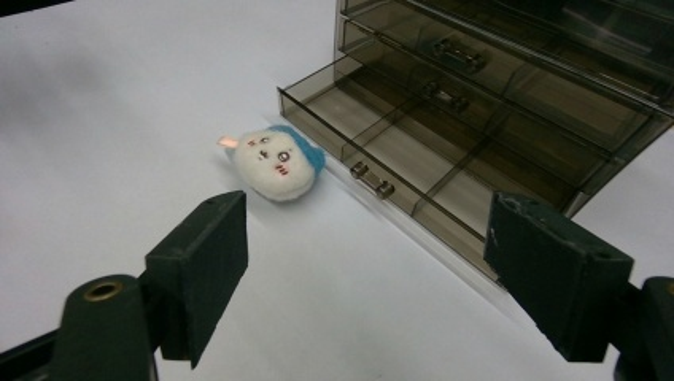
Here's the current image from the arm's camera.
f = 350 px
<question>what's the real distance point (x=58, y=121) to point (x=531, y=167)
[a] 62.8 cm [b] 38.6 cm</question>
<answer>b</answer>
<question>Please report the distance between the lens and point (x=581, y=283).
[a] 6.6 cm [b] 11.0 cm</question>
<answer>a</answer>
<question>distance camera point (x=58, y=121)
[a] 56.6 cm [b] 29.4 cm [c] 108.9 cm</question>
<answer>b</answer>
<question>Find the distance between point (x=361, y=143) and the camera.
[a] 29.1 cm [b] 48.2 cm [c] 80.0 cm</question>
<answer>a</answer>
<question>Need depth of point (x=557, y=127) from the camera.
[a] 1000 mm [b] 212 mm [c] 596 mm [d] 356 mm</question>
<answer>b</answer>
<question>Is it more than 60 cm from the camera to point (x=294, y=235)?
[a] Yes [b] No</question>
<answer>b</answer>
